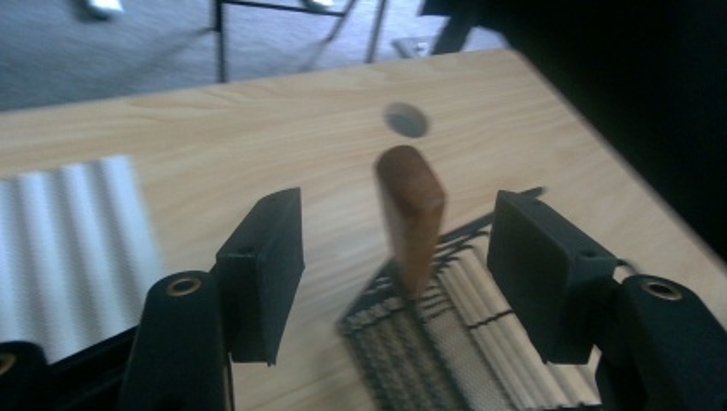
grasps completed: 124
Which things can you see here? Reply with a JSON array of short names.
["wooden table", "brown wooden handle", "black gripper fingers", "black mesh rack with pale slats", "white ridged sheet", "round hole in the table", "grey floor"]
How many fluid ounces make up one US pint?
One US pint is 16 US fluid ounces.
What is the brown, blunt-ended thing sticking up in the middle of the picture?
It looks like a wooden handle.
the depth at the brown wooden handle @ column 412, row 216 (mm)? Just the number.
73
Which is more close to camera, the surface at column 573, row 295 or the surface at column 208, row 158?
surface at column 573, row 295
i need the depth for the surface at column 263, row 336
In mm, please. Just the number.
75
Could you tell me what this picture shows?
Two black gripper fingers are spread on either side of a brown wooden handle above a light wooden table, with a dark mesh and slatted object below and a white ridged sheet to the left.
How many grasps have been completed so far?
124 grasps have been completed.
